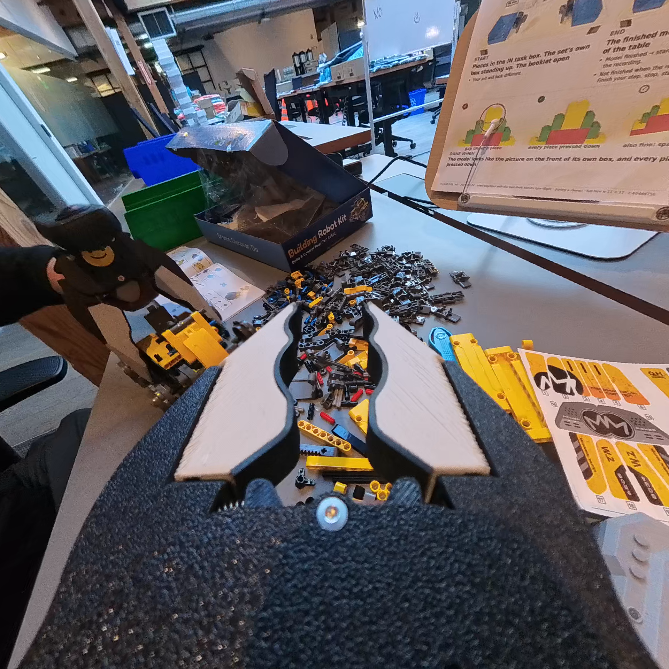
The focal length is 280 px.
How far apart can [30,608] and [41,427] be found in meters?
1.636

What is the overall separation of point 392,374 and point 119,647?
0.077m

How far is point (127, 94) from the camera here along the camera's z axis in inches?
147.01

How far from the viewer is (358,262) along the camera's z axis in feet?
1.476

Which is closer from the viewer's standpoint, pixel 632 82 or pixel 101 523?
pixel 101 523

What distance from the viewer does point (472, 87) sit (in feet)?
1.190

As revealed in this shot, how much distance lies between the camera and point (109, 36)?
354.5 centimetres

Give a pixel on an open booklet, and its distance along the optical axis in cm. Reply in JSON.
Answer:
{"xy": [217, 282], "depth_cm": 48.9}

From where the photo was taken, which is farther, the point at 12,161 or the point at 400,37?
the point at 12,161

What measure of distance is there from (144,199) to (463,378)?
0.933 m

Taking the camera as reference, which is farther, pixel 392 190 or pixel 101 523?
pixel 392 190

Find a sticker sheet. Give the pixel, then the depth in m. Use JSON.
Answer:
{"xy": [608, 420], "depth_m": 0.210}

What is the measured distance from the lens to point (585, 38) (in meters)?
0.293

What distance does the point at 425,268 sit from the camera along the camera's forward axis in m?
0.397

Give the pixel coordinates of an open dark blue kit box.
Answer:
[282,202]

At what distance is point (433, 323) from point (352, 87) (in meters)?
3.593

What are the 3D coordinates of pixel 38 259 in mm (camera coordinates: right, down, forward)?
(-334, -85, 316)

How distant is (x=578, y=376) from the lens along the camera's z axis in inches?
9.28

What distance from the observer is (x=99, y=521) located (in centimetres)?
5.4

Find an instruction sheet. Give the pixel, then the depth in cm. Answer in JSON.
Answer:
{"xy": [557, 108], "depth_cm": 31.7}

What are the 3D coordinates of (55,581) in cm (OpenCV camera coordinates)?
(-20.9, 18.5, 21.1)
